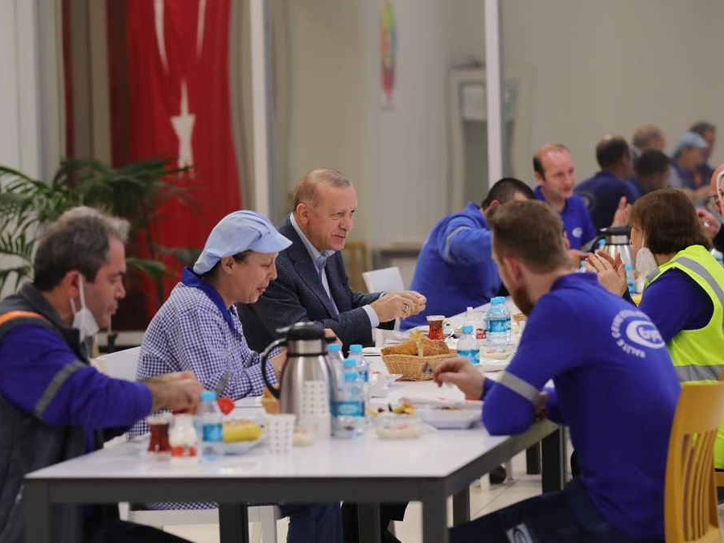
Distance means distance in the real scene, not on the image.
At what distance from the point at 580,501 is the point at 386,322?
13.1ft

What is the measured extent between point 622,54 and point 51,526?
11.6 meters

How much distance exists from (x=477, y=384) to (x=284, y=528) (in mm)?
4032

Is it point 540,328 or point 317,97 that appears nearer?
point 540,328

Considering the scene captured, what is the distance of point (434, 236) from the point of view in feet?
37.3

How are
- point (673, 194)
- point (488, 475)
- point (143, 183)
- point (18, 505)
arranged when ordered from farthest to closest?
1. point (143, 183)
2. point (488, 475)
3. point (673, 194)
4. point (18, 505)

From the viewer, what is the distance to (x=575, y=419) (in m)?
5.38

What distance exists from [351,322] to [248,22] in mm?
8682

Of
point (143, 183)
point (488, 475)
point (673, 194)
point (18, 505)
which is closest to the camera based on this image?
point (18, 505)

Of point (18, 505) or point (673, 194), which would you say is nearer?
point (18, 505)

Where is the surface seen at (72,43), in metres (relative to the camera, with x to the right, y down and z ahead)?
(-2.04, -1.60, 17.45)

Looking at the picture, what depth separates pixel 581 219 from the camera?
14.3 m

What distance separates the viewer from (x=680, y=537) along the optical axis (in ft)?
16.6

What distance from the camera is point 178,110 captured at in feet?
57.0

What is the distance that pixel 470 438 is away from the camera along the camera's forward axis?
5369 millimetres

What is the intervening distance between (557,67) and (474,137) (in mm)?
747

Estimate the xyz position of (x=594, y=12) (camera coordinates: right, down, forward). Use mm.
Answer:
(1518, -1688, 16150)

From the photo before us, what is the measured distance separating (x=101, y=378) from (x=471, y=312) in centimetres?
503

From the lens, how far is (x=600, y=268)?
8.40 m

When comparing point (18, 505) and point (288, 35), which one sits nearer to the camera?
point (18, 505)

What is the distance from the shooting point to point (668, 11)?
16.0 metres

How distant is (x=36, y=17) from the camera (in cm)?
1737

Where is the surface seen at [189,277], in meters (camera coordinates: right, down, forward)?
(-0.46, 0.02, 6.60)
